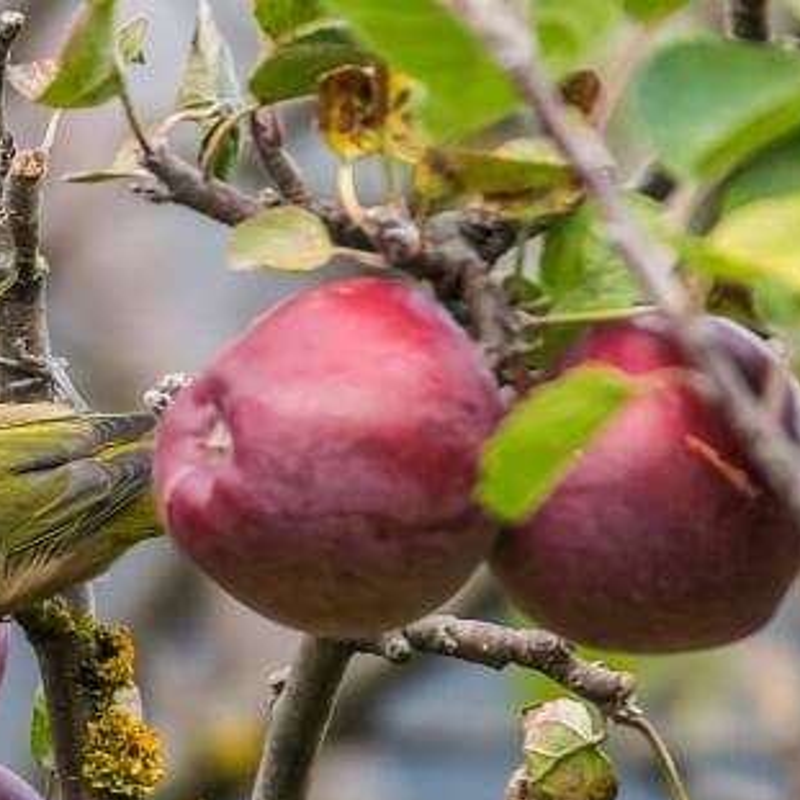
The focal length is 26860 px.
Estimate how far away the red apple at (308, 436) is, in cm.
399.5
